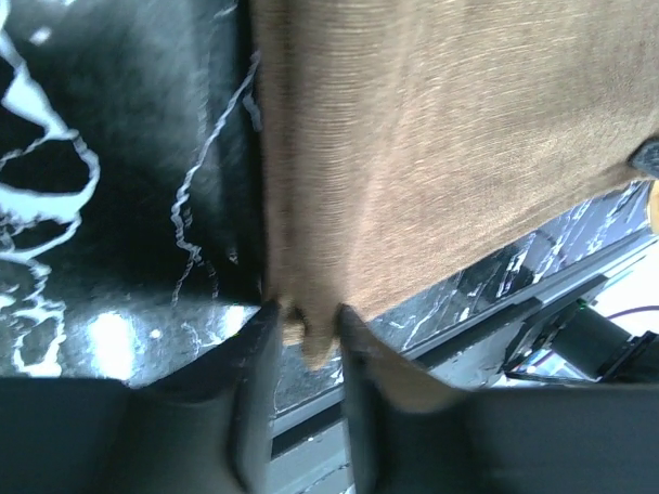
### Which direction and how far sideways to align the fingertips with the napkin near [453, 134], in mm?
50 mm right.

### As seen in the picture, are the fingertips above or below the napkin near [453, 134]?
Below.

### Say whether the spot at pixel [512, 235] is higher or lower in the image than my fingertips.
Higher.

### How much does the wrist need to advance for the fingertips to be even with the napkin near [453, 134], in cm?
4.6 cm.

